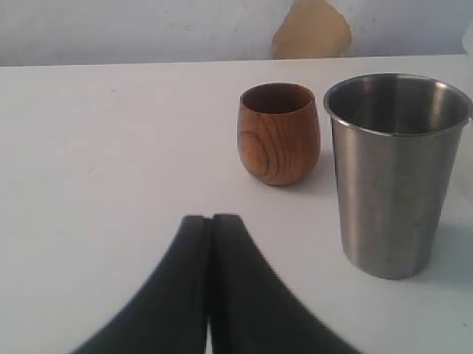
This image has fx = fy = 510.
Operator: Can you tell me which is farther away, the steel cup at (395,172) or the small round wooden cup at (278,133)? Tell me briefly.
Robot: The small round wooden cup, by depth.
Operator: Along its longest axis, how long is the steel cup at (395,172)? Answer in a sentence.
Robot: It measures roughly 13.8 centimetres.
